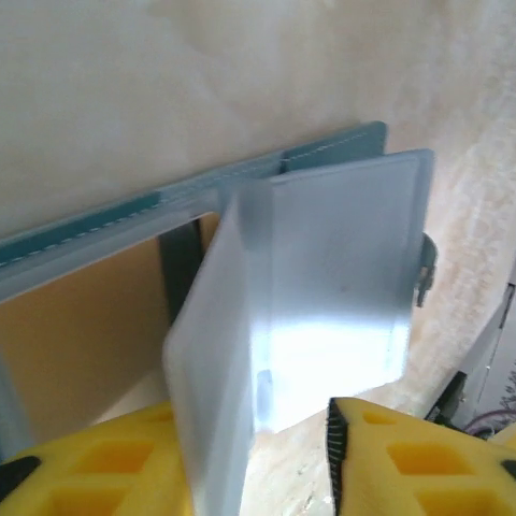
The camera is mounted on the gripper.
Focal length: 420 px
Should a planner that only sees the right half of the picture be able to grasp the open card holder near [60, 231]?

no

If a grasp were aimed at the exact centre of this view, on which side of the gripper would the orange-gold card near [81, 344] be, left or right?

left

